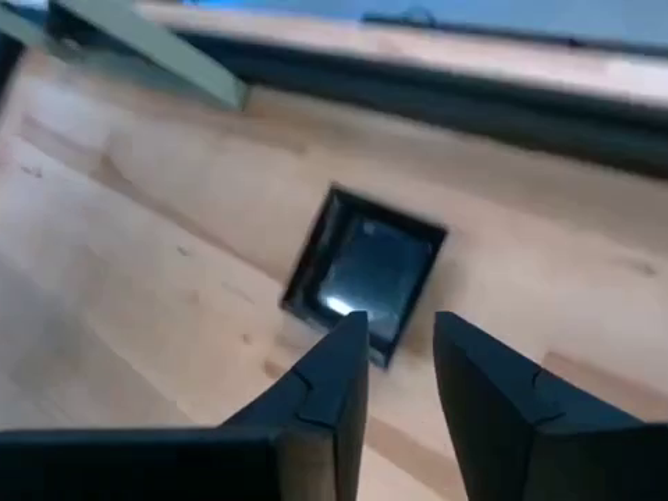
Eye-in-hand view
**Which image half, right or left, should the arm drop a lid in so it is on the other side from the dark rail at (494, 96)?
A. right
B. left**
B

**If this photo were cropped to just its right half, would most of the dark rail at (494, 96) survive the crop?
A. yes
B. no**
A

